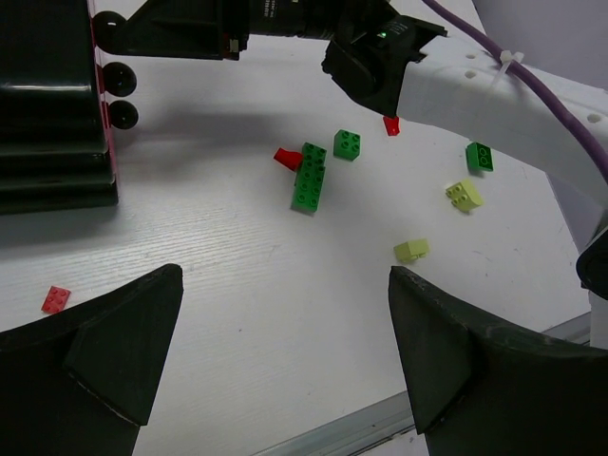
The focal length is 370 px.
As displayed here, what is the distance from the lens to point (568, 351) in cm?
6.4

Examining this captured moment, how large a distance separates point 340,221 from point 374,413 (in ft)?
0.779

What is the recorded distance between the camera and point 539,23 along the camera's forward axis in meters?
0.703

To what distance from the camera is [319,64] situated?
557 millimetres

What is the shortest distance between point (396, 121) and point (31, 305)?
0.515 meters

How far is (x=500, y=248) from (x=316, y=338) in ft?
1.135

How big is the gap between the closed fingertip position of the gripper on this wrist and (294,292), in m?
0.301

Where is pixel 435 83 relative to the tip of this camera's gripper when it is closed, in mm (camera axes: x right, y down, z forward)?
(111, -129, 132)

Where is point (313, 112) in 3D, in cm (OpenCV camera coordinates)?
(2.3, -16.9, 52.9)

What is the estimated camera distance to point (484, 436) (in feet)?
0.244

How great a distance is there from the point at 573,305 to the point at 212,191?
0.606 m

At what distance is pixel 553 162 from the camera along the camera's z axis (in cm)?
26.6

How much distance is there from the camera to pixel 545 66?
27.70 inches

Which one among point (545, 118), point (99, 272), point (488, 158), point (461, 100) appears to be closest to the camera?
point (545, 118)

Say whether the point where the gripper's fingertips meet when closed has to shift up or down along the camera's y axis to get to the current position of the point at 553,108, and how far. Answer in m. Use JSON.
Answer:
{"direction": "up", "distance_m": 0.098}

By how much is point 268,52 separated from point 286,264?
12.08 inches

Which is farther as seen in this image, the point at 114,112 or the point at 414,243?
the point at 414,243

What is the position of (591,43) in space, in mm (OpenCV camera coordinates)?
(506, -324, 636)

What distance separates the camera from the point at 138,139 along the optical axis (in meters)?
0.428

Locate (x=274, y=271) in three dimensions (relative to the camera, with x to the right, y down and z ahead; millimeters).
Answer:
(-27, 47, 443)

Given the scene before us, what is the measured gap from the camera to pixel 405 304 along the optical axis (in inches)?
4.93

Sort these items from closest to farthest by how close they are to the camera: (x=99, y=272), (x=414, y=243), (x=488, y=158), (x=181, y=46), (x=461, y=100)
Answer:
(x=461, y=100) < (x=181, y=46) < (x=99, y=272) < (x=414, y=243) < (x=488, y=158)

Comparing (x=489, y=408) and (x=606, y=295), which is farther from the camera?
(x=606, y=295)

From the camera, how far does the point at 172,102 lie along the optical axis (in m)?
0.456

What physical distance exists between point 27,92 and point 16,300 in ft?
0.698

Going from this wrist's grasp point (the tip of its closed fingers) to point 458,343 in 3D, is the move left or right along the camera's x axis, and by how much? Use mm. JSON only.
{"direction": "right", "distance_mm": 42}

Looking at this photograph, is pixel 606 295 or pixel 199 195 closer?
pixel 606 295
